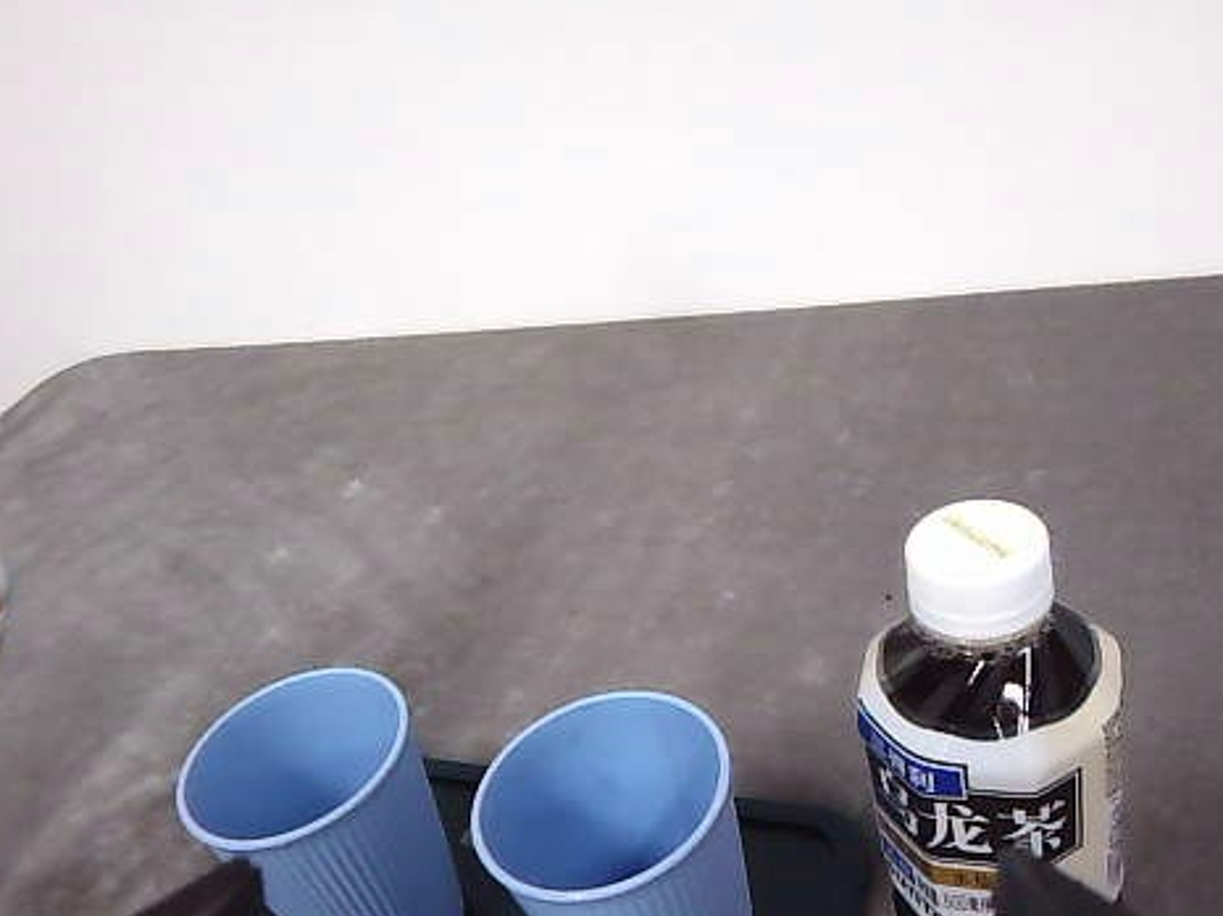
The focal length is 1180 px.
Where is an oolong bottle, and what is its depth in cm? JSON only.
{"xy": [987, 806], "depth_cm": 26.7}
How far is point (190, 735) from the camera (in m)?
0.602
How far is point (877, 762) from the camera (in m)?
0.286
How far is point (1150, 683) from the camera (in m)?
0.477
